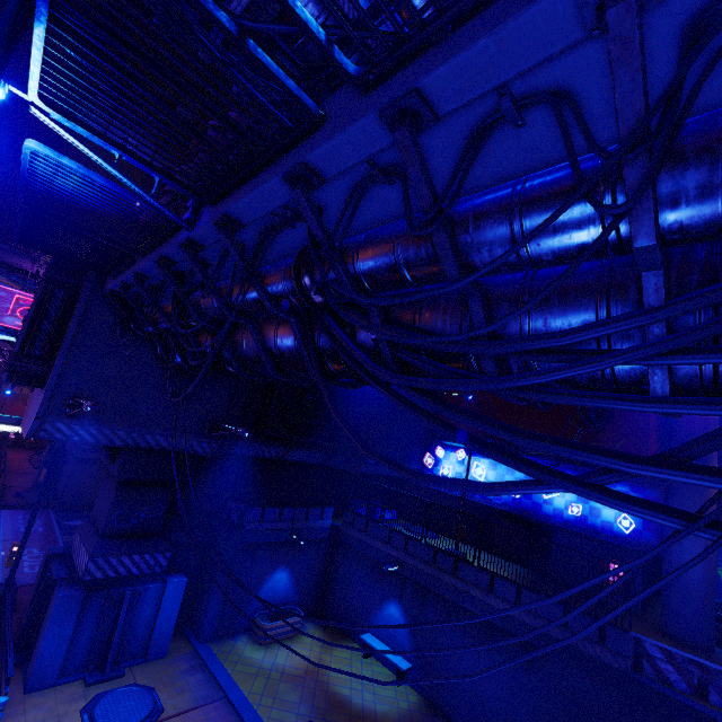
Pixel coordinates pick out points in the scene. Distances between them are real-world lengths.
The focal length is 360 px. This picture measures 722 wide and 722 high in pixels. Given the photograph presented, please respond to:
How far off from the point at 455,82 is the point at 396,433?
2073cm

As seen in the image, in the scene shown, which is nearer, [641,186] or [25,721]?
[641,186]

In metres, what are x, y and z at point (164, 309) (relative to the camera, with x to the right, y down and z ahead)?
(-5.44, -1.42, 9.98)

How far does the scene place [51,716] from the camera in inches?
399

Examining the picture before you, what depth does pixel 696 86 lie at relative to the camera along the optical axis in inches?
82.7

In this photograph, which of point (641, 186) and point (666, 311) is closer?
point (641, 186)

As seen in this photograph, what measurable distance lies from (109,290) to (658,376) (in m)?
13.1

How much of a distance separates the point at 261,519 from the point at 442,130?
16916 mm

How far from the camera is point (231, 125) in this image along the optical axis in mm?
4188

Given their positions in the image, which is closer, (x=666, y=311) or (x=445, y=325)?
(x=666, y=311)

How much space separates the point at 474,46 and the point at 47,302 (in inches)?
531

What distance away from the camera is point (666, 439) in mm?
21125

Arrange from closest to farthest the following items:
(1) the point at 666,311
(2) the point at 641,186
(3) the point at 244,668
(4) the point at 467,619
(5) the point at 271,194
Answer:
(2) the point at 641,186 < (1) the point at 666,311 < (4) the point at 467,619 < (5) the point at 271,194 < (3) the point at 244,668

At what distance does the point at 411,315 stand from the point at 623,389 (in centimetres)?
255

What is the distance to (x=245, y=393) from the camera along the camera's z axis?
16.3m

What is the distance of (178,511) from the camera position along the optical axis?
15602 mm

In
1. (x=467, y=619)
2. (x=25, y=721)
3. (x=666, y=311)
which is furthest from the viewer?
(x=25, y=721)

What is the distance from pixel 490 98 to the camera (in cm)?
290

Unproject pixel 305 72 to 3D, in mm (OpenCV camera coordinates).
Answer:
(-764, -3945, 4941)

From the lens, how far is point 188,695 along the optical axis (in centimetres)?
1186

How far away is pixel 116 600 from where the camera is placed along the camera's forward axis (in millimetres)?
12305

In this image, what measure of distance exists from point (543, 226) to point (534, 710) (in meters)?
15.8

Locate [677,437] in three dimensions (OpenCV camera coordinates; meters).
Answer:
(14.87, 3.58, 16.97)
